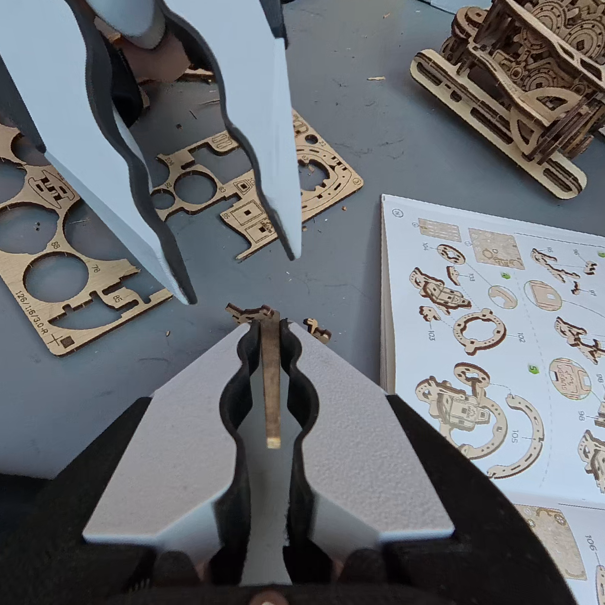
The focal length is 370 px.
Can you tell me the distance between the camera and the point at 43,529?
5.6cm

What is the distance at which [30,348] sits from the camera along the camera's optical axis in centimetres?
14.8

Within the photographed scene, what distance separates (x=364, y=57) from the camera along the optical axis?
11.28 inches

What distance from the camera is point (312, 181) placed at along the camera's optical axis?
0.22m

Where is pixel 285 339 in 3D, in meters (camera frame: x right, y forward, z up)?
(-0.006, 0.122, -0.014)

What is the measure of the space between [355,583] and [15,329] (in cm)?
16.7

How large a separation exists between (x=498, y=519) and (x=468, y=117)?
252 mm

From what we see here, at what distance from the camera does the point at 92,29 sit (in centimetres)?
12.0

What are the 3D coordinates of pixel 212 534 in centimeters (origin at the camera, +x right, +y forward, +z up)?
(-1.7, 6.3, -4.4)

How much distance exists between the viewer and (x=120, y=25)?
0.475 feet

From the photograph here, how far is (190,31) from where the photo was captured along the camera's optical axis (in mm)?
120

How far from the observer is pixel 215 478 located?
6.8cm

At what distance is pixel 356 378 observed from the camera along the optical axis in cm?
10.1

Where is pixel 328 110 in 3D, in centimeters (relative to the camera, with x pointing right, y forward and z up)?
(1.4, 25.4, 11.5)
